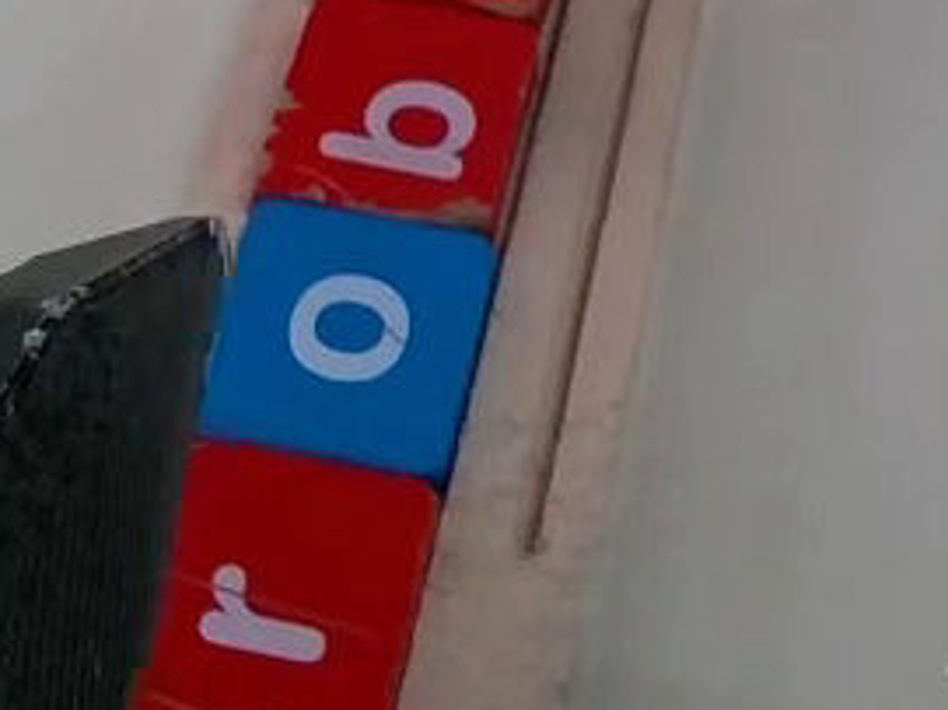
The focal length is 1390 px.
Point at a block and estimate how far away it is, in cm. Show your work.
Position in the image: (351, 323)
Edge pixels: (323, 457), (375, 214)
Apparent size = sqrt((375 - 323)^2 + (457 - 214)^2) = 249 px
True size: about 3.0 cm
Depth = focal length * true size / apparent size = 1390 * 3.0 / 249 = 16.7 cm
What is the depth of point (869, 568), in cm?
16.2
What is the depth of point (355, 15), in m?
0.184
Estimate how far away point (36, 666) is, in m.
0.070
